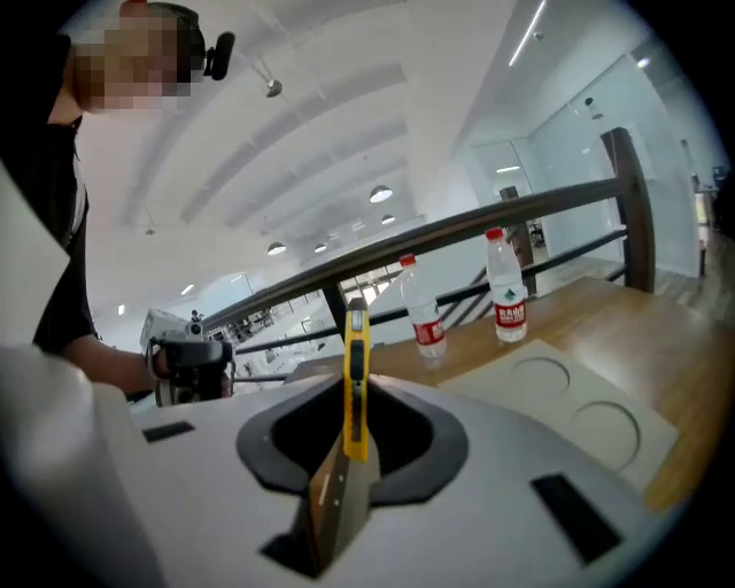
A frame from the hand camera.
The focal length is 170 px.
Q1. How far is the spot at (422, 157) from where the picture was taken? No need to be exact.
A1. Close to 342 cm.

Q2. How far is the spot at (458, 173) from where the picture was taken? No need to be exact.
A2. Close to 271 cm.

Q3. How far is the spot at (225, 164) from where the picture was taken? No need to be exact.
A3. Close to 248 cm.

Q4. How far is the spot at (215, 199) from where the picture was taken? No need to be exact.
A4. Close to 309 cm.

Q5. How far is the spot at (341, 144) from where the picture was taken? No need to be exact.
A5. Close to 323 cm.

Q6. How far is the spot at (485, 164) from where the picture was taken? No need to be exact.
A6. Close to 238 cm.

